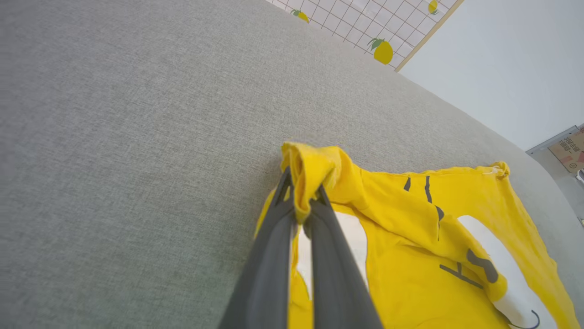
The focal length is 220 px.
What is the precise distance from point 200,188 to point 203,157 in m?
0.023

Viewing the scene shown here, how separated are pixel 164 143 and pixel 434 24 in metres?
0.953

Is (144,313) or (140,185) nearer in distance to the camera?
(144,313)

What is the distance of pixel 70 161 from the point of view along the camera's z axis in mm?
128

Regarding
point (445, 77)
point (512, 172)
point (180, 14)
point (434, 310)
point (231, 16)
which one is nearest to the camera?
point (434, 310)

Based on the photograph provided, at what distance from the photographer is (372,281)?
0.164m

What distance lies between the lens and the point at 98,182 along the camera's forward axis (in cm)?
12.9

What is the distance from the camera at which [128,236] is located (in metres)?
0.124

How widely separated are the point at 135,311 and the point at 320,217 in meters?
0.117

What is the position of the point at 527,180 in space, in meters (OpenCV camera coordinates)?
(0.432, 0.044, 0.387)

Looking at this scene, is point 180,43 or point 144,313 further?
point 180,43

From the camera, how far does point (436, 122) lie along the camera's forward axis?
0.340 metres

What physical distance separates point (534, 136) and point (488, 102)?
47.4 cm

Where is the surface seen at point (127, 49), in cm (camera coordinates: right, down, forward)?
(-13.7, -9.0, 18.1)

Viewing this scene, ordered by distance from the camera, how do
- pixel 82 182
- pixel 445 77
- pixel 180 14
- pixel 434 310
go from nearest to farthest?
pixel 82 182
pixel 434 310
pixel 180 14
pixel 445 77

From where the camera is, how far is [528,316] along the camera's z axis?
0.184 metres

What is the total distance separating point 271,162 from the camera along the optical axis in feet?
0.585

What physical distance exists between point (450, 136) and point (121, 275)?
410mm

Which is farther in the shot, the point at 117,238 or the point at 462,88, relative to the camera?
the point at 462,88

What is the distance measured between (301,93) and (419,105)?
22.2cm

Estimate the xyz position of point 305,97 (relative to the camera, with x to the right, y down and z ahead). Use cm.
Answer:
(1.5, -6.3, 23.5)

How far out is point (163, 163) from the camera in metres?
0.148

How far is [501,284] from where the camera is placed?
187 mm
